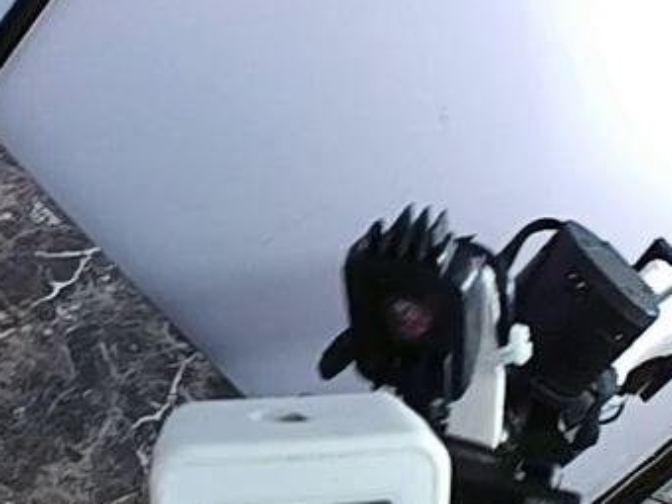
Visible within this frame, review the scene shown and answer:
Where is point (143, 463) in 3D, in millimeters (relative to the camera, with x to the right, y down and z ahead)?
(-168, 186, 560)

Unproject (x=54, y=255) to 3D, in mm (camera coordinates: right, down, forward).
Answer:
(-307, 3, 697)

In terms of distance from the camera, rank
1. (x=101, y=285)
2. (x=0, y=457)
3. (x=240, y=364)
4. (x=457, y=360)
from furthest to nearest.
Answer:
(x=240, y=364) → (x=101, y=285) → (x=0, y=457) → (x=457, y=360)

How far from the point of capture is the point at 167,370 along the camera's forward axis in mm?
699

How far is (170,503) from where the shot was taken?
0.225 feet

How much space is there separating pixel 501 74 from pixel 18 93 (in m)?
0.636

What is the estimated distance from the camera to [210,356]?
854 mm

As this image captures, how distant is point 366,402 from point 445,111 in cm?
71.4

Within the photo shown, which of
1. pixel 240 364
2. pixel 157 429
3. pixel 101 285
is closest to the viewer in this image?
pixel 157 429

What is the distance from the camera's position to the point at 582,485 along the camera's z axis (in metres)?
0.804

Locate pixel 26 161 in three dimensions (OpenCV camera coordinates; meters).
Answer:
(-0.426, -0.129, 0.866)

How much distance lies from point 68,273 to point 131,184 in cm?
19.0

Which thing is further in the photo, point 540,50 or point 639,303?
point 540,50

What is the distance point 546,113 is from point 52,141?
633mm

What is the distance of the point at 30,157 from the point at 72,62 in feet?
0.475

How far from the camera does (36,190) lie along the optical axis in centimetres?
76.2

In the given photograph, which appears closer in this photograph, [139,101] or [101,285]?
[101,285]

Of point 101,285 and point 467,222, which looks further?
point 467,222

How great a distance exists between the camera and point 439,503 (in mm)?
74

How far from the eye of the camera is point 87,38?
824 millimetres

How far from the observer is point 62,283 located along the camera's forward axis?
0.671m

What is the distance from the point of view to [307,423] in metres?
0.076

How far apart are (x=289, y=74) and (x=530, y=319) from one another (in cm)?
58.8
